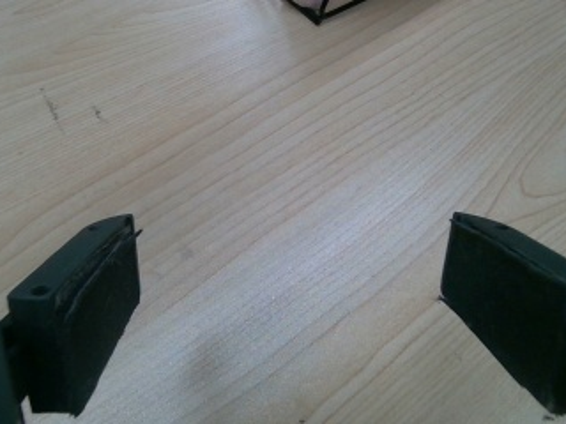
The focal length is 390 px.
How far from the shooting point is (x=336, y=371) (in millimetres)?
148

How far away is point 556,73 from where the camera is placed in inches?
9.02

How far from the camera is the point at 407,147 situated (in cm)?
20.1

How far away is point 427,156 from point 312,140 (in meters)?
0.058

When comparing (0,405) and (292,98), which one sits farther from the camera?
(292,98)

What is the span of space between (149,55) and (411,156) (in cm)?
16.2

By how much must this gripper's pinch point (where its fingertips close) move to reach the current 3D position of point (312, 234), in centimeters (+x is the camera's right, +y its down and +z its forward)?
(1.3, 0.3, 6.1)

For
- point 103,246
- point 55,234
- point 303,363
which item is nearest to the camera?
point 103,246

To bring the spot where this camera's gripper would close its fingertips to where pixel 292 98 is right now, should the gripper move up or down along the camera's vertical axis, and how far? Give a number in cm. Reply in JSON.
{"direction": "up", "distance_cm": 7.1}

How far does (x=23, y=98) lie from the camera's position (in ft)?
0.682

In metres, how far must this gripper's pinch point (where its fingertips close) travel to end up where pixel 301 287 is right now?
0.056

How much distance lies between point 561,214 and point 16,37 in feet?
1.055

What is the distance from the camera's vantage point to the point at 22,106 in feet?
0.671

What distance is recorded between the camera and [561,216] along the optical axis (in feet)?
0.605

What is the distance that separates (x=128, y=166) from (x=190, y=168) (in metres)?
0.032

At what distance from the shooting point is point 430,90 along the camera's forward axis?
0.220 metres

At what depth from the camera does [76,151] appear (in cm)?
19.2

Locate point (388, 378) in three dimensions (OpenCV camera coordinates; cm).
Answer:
(3.9, 6.3, 14.8)

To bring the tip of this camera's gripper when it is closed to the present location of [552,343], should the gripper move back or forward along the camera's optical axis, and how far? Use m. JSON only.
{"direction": "back", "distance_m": 0.044}

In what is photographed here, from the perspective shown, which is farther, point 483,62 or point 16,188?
point 483,62

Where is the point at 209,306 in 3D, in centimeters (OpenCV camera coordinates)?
(-3.1, 3.9, 15.8)

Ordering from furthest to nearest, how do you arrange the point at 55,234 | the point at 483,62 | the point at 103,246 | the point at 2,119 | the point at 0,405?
the point at 483,62 > the point at 2,119 > the point at 55,234 > the point at 103,246 > the point at 0,405

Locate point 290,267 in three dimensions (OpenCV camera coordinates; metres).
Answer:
(0.003, 0.024, 0.167)

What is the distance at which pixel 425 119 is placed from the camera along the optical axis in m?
0.210

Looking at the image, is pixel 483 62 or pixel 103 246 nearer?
pixel 103 246

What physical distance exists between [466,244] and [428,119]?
0.136m

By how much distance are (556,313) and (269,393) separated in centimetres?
10.4
